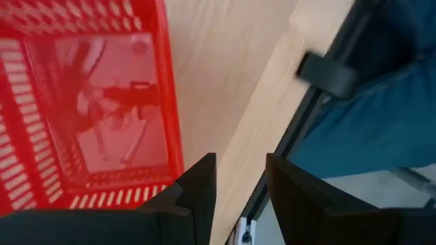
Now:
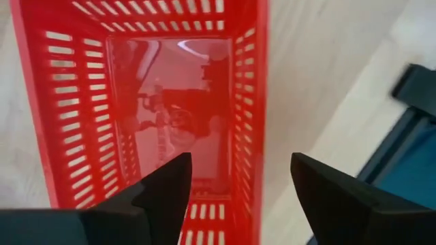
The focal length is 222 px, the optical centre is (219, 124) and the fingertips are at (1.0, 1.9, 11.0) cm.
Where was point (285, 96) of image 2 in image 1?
[209, 84]
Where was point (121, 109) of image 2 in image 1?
[53, 108]
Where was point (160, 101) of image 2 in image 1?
[92, 97]
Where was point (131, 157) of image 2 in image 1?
[73, 153]
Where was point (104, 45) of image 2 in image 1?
[23, 47]
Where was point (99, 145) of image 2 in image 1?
[32, 145]
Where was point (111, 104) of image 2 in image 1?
[39, 104]
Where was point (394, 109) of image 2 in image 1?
[300, 86]
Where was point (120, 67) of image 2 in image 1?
[46, 66]
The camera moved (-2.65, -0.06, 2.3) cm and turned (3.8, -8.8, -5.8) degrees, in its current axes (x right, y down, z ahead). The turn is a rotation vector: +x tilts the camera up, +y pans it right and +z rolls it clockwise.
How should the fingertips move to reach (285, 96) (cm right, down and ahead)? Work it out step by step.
Match in image 1: (209, 84)
Lens distortion: small
Corrected for the turn = (209, 84) rotated by (-3.8, 8.8, 5.8) degrees = (246, 100)
Parallax in x = 246 - 285 = -39 px
Pixels from centre = 246 - 219 = 27 px
Depth = (focal length × move right - pixels from centre × move ahead) / parallax = (222 × (-2.65) - 27 × 2.3) / (-39) = (-588.3 - 62.1) / (-39) = -650.4 / (-39) = 16.7 cm
Right of the camera = (x - centre x) × depth / focal length = (285 - 219) × 16.7 / 222 = 5.0 cm
Down from the camera = (y - centre y) × depth / focal length = (96 - 124) × 16.7 / 222 = -2.1 cm
From the fingertips = (right, down, depth) - fingertips = (5.0, -2.1, 16.7) - (1.0, 1.9, 11.0) = (4.0, -4.0, 5.7) cm
If I closed now, would that point be between the fingertips? no
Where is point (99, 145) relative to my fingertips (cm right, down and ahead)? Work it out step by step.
Match in image 1: (32, 145)
Lens distortion: small, but there's too little parallax to triangulate reliably
Depth ≈ 13.3 cm
Right of the camera = (x - centre x) × depth / focal length = (99 - 219) × 13.3 / 222 = -7.2 cm
Down from the camera = (y - centre y) × depth / focal length = (145 - 124) × 13.3 / 222 = 1.3 cm
From the fingertips = (right, down, depth) - fingertips = (-7.2, 1.3, 13.3) - (1.0, 1.9, 11.0) = (-8.2, -0.6, 2.3) cm
If I closed now, would that point be between the fingertips? no
